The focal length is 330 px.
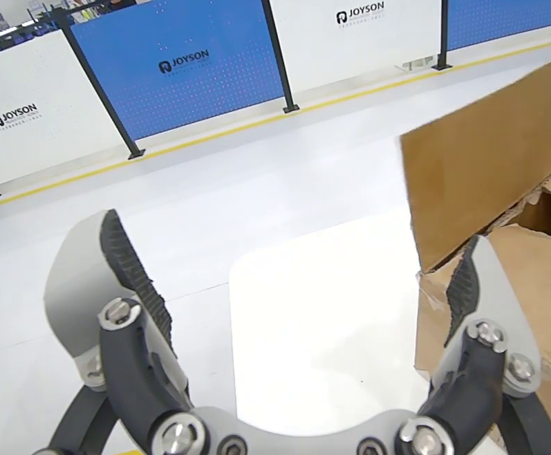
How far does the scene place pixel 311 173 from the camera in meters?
2.034

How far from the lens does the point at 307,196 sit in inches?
73.69

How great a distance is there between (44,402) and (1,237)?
5.336 ft

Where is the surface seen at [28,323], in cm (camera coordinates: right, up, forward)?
(-122.2, -47.6, 166.8)

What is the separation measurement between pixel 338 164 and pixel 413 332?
1.747 metres

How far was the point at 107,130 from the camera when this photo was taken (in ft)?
9.279

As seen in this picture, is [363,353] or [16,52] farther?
[16,52]

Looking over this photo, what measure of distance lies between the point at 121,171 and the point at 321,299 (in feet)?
8.825

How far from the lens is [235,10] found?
2414 mm

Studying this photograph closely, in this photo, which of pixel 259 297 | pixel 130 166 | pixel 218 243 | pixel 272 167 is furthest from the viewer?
pixel 130 166

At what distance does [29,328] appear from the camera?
164.5 centimetres

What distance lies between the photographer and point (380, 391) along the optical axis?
0.349m

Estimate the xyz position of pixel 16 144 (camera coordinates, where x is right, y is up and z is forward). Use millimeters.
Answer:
(-2171, 696, 2800)

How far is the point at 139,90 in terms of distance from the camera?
8.757ft

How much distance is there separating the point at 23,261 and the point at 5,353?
72.0cm

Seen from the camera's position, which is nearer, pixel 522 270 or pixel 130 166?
pixel 522 270

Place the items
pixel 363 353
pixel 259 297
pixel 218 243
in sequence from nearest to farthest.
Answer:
pixel 363 353 < pixel 259 297 < pixel 218 243

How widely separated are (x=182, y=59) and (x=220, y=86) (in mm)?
347

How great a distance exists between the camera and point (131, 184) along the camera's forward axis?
8.231ft

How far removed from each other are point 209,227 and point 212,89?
4.666 ft

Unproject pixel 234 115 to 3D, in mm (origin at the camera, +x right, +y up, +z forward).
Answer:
(-369, 995, 2961)

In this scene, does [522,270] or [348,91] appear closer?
[522,270]

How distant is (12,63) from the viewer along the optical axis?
2456 mm
